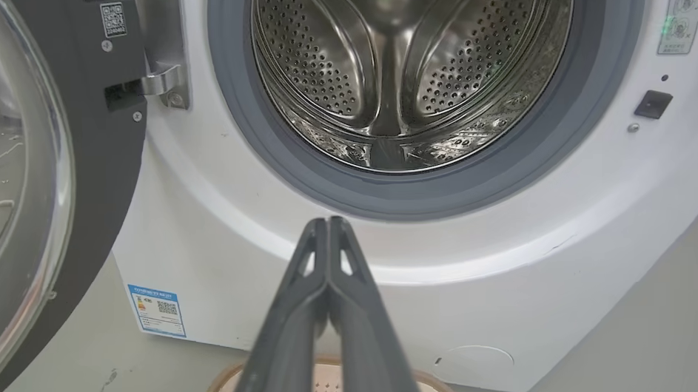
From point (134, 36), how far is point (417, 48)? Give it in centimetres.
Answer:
51.8 cm.
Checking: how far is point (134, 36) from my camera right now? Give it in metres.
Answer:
0.259 m.
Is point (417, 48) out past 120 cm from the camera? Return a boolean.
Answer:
False
